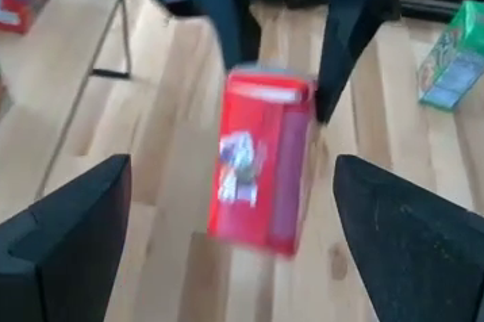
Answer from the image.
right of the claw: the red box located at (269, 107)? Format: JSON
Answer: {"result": true}
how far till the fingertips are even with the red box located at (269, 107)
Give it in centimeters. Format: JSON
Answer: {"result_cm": 6.9}
